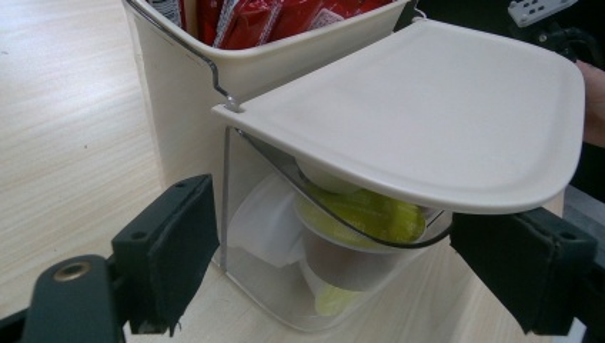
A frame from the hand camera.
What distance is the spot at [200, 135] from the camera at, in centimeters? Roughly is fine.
About 12 cm.
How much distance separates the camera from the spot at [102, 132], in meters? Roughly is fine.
0.23 m.
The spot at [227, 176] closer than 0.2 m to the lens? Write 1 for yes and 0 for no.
1
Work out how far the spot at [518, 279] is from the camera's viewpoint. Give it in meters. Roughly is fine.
Somewhere near 0.07 m.
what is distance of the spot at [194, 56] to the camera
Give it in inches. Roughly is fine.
Looks like 4 in.
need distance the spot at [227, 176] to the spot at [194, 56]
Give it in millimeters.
roughly 46 mm
